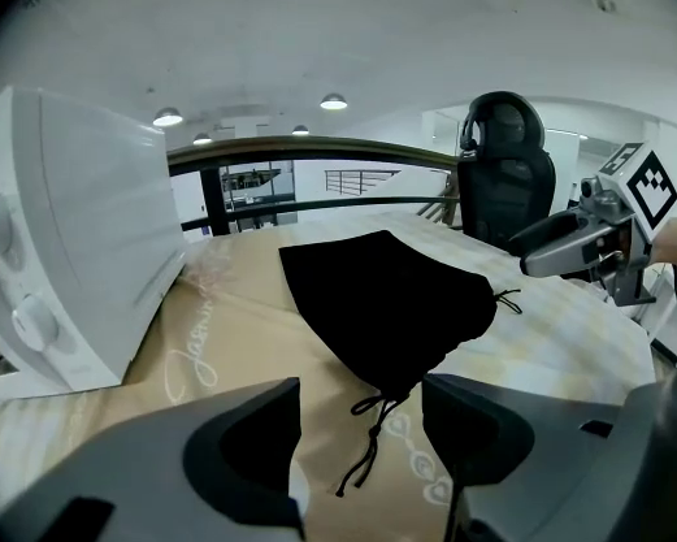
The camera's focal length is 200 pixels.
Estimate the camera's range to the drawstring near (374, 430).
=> 4.0 inches
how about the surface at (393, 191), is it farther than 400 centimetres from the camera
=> No
